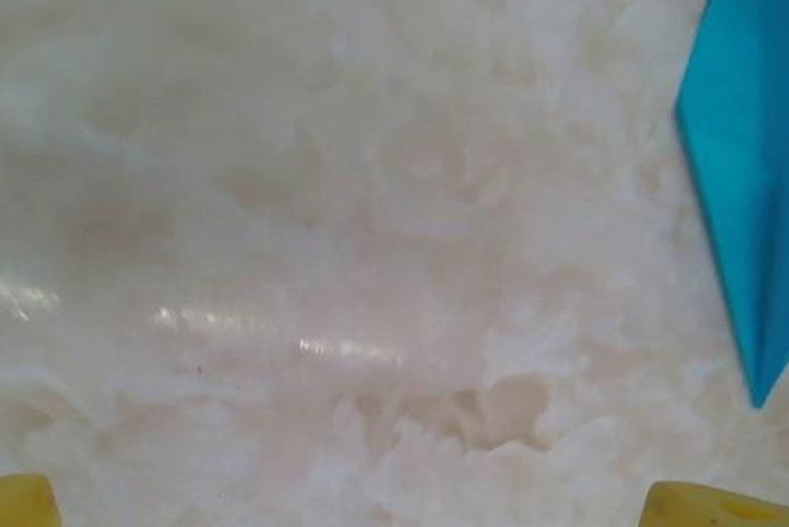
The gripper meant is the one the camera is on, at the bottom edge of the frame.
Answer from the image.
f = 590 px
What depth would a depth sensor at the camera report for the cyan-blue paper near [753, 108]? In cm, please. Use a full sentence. Measured from the camera, the cyan-blue paper is 24.7 centimeters away.
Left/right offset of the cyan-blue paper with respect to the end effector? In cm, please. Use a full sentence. The TCP must translate sideways to align with the cyan-blue paper, by 17.1 centimeters right.
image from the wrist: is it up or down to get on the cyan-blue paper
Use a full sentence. For the fingers to point right at the cyan-blue paper, the wrist-cam view says move up.
